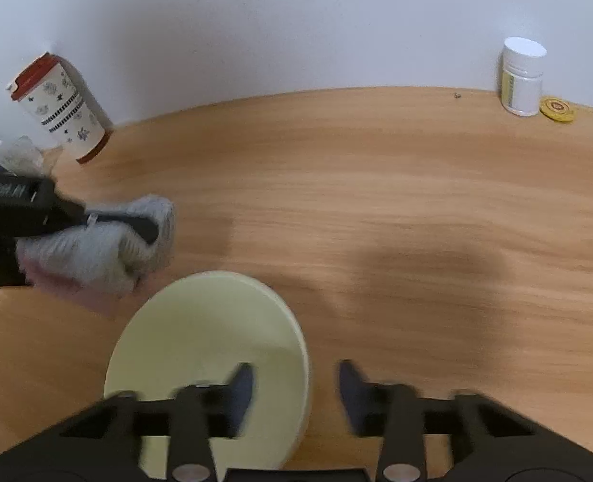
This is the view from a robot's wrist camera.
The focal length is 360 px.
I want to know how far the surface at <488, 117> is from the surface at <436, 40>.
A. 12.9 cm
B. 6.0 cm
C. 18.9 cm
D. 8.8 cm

D

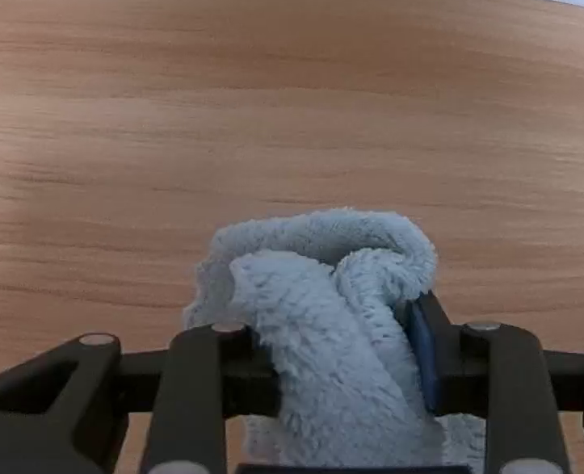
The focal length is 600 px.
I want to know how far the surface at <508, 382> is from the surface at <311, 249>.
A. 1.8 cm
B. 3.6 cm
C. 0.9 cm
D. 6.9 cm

D

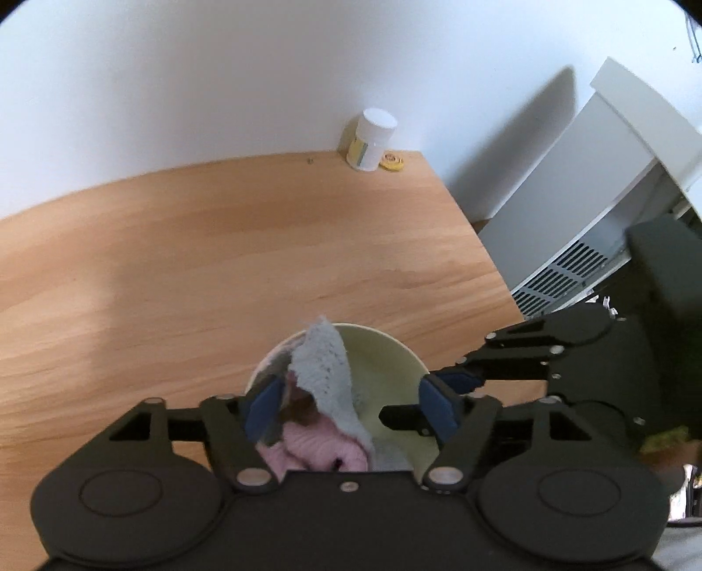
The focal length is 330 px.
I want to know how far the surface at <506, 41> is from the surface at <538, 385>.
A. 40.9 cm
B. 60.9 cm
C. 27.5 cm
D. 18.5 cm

A

